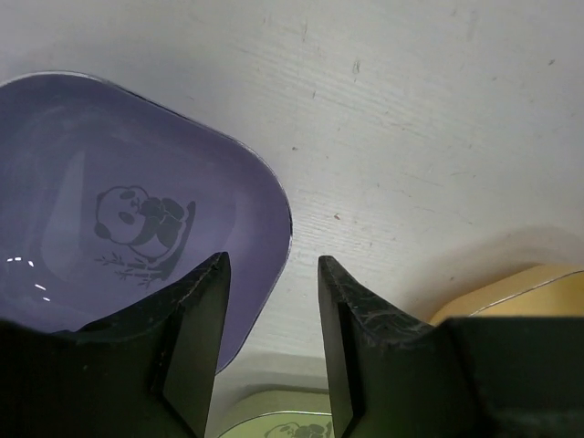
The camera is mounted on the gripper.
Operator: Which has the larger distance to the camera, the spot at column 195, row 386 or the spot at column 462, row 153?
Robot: the spot at column 462, row 153
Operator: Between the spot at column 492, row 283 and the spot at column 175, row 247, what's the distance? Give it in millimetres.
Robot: ~210 mm
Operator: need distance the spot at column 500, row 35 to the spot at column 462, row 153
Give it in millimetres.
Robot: ~64 mm
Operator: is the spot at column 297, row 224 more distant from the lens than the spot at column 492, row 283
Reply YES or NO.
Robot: NO
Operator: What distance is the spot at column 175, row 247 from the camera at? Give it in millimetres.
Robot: ~200 mm
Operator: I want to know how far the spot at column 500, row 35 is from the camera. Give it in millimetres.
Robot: ~189 mm
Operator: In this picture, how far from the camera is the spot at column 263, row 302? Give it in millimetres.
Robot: ~220 mm
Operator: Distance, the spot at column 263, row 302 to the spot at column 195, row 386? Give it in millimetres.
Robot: ~118 mm
